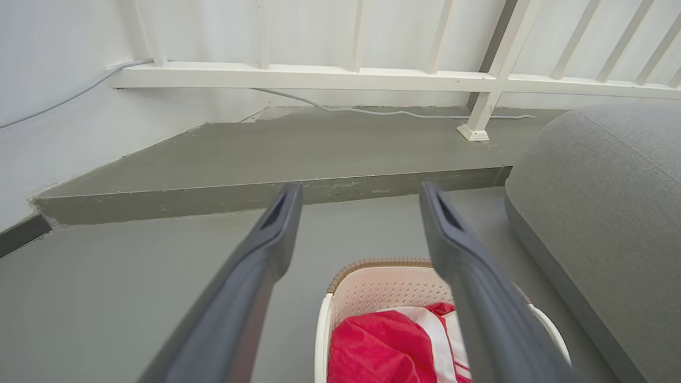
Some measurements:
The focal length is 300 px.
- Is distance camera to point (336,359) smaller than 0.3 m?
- nope
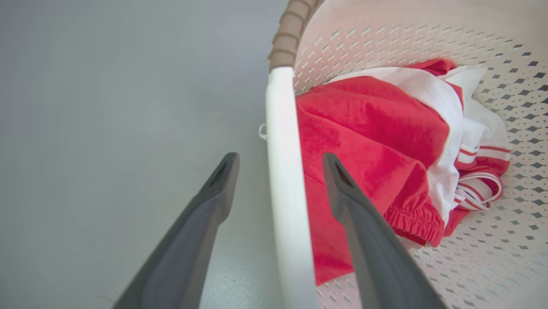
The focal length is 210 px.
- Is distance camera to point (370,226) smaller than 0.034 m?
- nope
